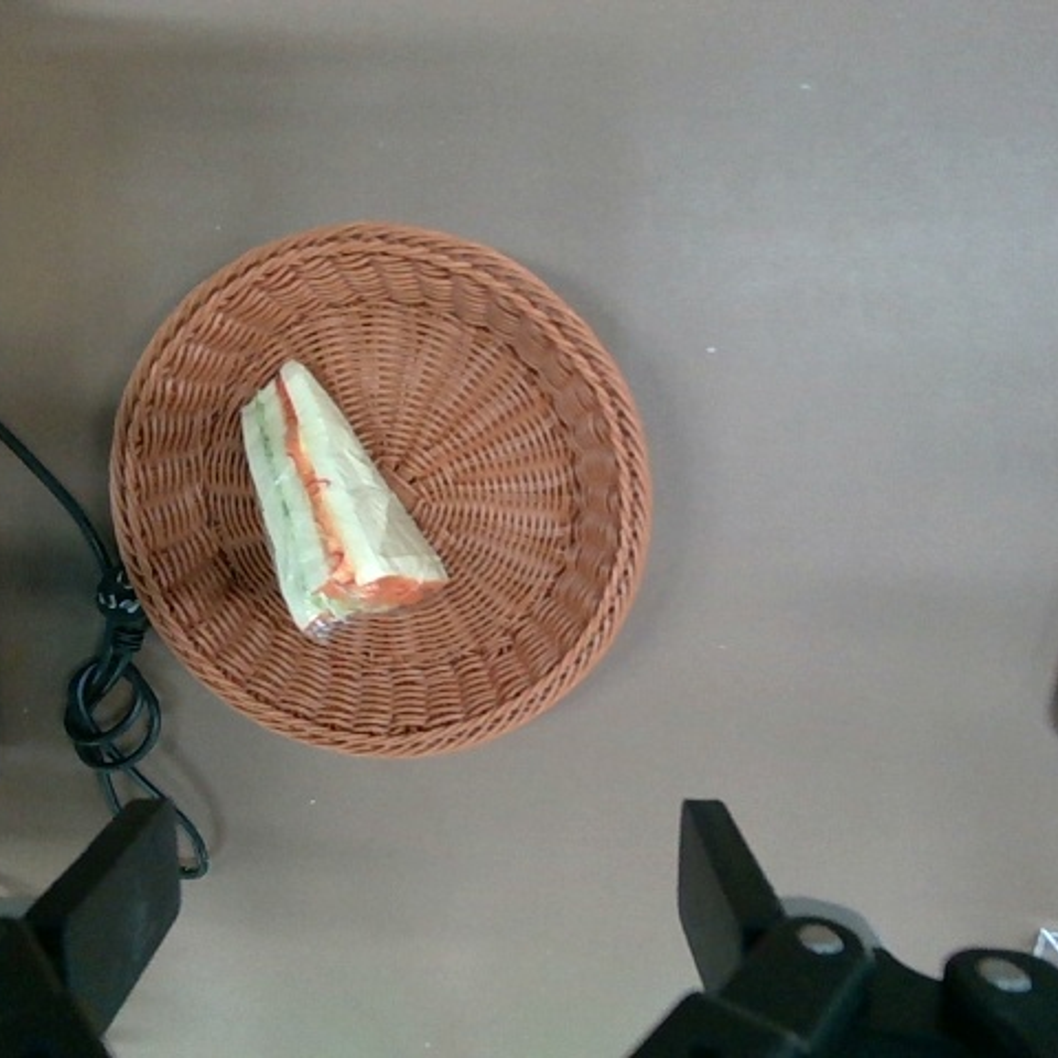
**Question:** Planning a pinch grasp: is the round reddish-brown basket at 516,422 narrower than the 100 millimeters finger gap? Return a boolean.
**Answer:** False

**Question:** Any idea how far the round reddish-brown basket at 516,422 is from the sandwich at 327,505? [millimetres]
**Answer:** My estimate is 126 millimeters.

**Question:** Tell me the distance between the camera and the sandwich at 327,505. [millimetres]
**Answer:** Depth: 413 millimeters.

